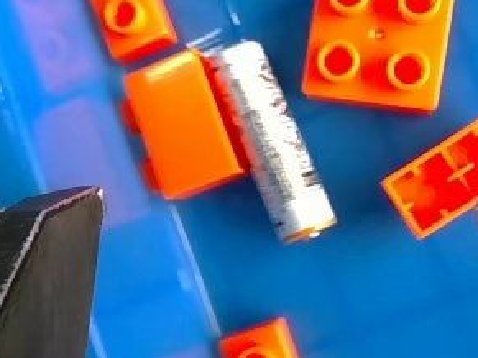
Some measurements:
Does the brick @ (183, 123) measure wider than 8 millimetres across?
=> yes
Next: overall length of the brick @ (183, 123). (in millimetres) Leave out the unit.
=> 32
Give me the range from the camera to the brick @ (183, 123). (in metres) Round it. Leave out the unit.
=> 0.15
